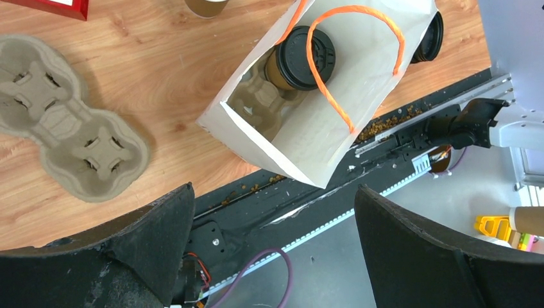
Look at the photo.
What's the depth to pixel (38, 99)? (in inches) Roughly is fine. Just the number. 14
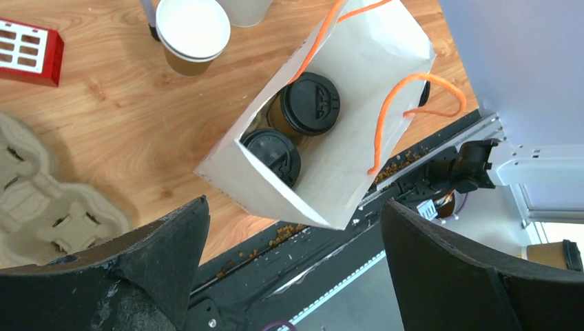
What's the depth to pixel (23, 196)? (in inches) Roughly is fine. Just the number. 12
